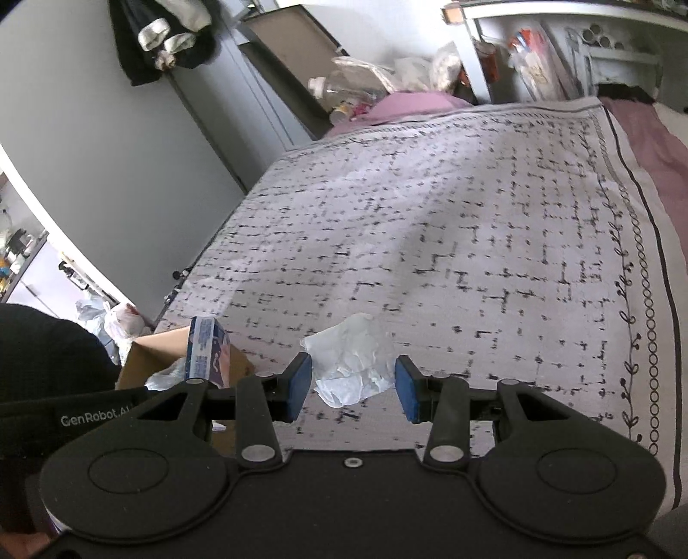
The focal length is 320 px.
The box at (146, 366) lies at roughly 35 cm from the camera.
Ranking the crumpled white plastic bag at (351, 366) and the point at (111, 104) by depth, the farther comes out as the point at (111, 104).
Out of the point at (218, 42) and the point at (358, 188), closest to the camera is the point at (358, 188).
